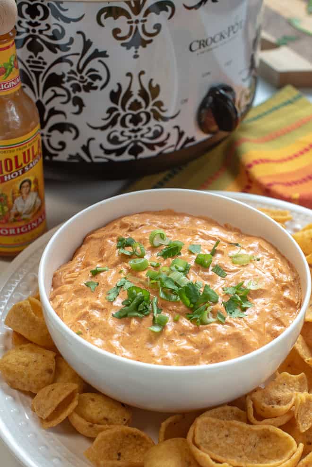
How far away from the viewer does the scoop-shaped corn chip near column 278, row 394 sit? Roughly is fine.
544 mm
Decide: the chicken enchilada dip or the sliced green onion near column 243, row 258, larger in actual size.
The chicken enchilada dip
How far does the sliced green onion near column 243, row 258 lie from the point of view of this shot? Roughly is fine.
584 mm
